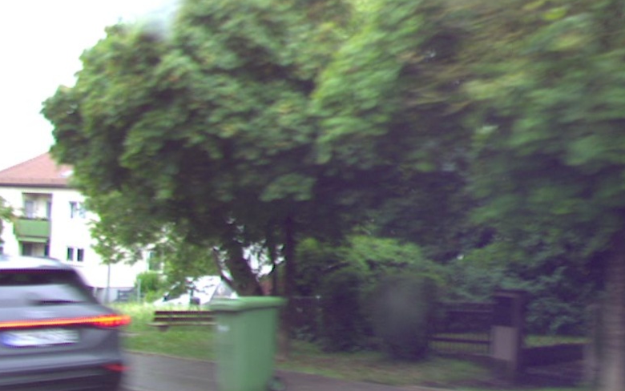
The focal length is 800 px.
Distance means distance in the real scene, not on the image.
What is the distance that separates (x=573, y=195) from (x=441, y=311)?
6314mm

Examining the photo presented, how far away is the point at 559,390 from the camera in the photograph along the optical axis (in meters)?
11.2

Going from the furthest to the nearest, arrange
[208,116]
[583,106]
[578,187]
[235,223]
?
[235,223]
[208,116]
[578,187]
[583,106]

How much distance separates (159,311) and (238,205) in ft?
18.4

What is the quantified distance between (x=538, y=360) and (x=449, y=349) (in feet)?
5.39

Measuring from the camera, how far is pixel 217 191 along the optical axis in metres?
10.3

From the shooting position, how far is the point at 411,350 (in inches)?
521

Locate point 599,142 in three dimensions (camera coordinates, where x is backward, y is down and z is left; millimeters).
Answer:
(-6955, -485, -2578)

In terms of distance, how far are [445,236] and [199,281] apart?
19.2m

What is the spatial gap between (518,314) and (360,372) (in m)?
2.92

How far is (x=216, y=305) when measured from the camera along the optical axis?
890 cm

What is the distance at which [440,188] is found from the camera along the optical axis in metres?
10.7

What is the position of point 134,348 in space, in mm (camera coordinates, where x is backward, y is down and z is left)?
(-6602, 1170, 1362)

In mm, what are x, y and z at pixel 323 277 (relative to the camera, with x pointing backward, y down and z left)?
(-15579, 1536, -230)

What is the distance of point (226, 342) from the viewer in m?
8.88

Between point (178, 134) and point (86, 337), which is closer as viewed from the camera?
point (86, 337)

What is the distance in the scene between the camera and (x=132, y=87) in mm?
9792

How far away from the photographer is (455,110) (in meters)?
8.66

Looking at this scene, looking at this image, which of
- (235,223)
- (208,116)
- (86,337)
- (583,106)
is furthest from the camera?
(235,223)

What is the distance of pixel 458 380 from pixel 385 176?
351 cm

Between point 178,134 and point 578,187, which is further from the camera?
point 178,134

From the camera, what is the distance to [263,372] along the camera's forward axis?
8.87 m

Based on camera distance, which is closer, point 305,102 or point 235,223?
point 305,102
